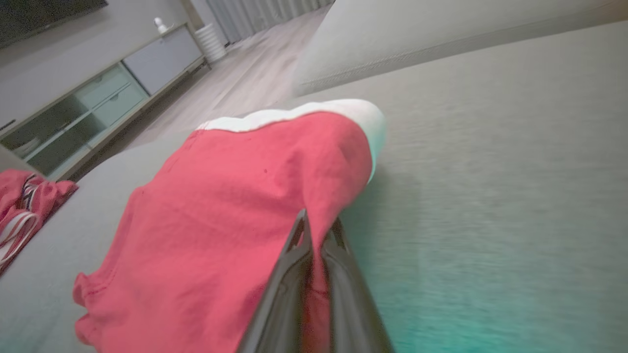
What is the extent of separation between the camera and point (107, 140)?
67.31 inches

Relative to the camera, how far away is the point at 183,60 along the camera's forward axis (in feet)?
7.723

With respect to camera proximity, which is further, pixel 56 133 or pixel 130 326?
pixel 56 133

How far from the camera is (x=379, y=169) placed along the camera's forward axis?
6.01 inches

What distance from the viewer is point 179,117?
184.4 cm

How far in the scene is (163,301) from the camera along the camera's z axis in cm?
10.8

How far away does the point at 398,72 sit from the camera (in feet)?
0.834

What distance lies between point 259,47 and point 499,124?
2981 millimetres

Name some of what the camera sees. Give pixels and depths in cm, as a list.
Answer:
- low cabinet (98, 98): 168.1 cm
- garment (220, 206): 12.0 cm

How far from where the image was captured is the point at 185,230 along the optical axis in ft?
0.394

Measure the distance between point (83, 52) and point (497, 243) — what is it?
114.05 inches

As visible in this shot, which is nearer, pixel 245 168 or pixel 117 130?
pixel 245 168

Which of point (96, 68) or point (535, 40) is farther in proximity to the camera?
point (96, 68)

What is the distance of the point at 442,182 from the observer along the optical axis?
5.14 inches

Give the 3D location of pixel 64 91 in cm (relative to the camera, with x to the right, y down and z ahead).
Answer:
(-165.4, -69.2, 151.2)

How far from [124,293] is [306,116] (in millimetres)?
128

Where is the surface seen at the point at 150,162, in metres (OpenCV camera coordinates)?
(-0.224, -0.047, 0.328)

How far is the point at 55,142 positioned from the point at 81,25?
1103 millimetres
